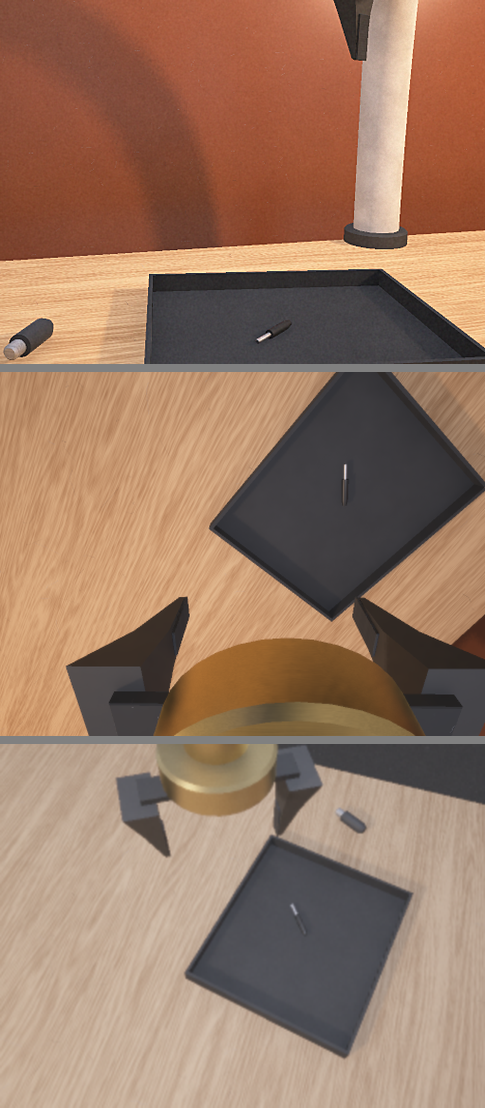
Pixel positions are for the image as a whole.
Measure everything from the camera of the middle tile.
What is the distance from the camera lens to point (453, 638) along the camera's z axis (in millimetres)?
478

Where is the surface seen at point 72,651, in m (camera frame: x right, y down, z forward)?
(-0.268, 0.154, 0.489)

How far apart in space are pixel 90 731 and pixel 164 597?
33.0 cm

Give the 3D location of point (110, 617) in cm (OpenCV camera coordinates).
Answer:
(-19.7, 9.6, 46.2)

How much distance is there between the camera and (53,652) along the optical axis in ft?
1.608

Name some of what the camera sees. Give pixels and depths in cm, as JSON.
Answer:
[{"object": "tray", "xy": [384, 490], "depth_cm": 37.7}, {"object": "plug", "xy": [344, 487], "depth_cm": 36.9}]

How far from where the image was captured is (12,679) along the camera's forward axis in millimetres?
515

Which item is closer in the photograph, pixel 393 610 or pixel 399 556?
pixel 399 556

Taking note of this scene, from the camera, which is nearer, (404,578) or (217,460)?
(217,460)

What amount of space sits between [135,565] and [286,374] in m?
0.299

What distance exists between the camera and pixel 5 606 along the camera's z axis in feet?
1.487

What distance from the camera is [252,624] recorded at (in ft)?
1.531

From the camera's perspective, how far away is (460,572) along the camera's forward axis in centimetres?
42.8

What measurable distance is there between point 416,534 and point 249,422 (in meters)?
0.256

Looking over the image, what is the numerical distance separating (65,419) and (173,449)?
123mm

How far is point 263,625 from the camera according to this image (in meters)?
0.467

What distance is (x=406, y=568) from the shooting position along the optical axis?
0.426 metres

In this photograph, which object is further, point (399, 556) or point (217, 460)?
point (399, 556)
